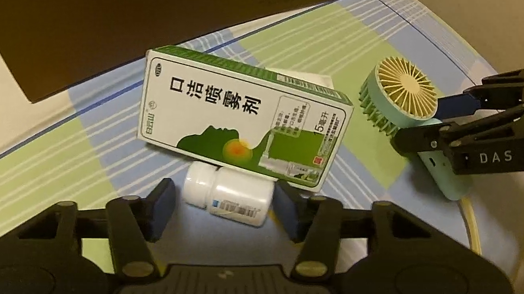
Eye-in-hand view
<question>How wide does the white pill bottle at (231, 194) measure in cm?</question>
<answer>~2.7 centimetres</answer>
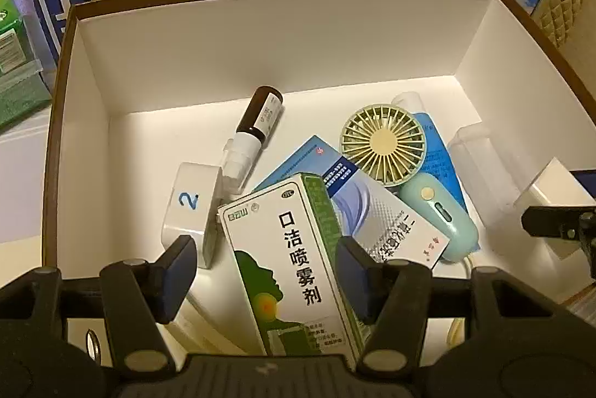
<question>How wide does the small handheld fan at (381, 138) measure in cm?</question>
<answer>~6.2 centimetres</answer>
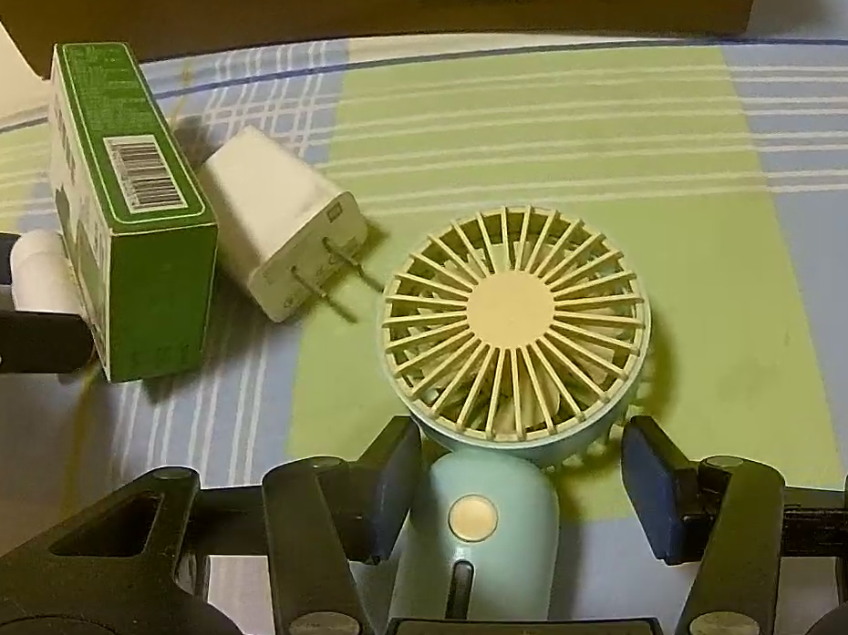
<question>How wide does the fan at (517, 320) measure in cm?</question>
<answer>~5.5 centimetres</answer>
